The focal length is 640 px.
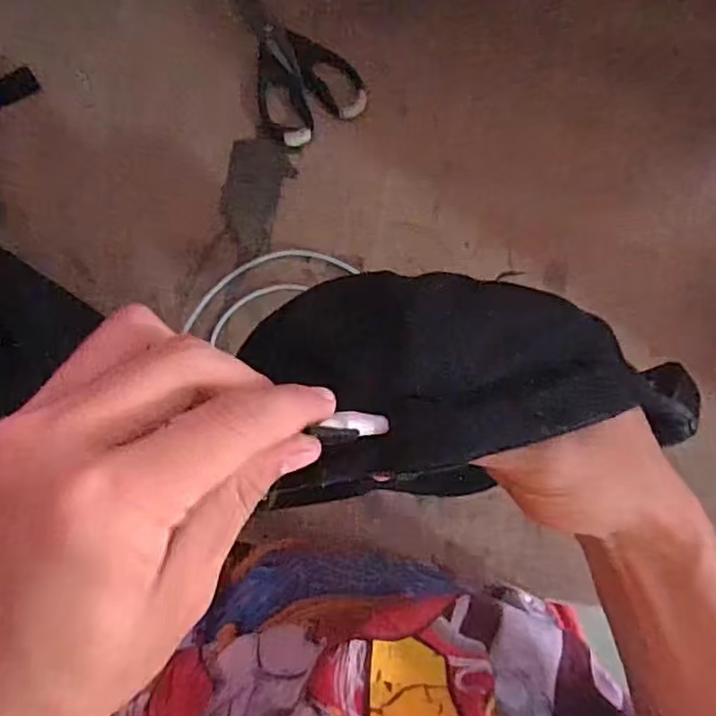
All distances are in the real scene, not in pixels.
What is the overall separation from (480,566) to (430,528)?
0.174 ft

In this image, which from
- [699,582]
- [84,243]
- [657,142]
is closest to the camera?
[699,582]

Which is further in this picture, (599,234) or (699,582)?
(599,234)

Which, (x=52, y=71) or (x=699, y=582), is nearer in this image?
(x=699, y=582)

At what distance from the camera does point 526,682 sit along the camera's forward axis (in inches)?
14.52

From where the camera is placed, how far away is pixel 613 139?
2.096 ft

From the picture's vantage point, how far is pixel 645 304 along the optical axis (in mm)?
614

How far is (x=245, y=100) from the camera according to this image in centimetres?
61.2

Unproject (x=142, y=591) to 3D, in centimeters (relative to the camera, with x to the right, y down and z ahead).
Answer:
(-5.5, 5.9, 16.3)

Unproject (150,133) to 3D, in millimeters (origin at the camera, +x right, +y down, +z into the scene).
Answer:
(-206, -222, 613)

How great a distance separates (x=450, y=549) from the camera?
56.4cm

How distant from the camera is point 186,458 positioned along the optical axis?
0.166m

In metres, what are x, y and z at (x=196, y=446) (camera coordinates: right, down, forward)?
(-0.043, 0.023, 0.169)

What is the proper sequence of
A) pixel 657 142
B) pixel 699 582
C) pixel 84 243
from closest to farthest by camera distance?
pixel 699 582 < pixel 84 243 < pixel 657 142

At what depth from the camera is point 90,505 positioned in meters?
0.147

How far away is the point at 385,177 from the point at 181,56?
0.247m

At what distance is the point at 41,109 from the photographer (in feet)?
1.966

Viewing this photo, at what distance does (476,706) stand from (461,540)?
26.3 centimetres

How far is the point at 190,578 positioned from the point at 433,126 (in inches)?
21.04

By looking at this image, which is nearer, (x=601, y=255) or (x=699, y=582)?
(x=699, y=582)

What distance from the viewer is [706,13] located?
642 millimetres

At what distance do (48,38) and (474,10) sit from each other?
43.2 cm

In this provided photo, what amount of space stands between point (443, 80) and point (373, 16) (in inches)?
3.77
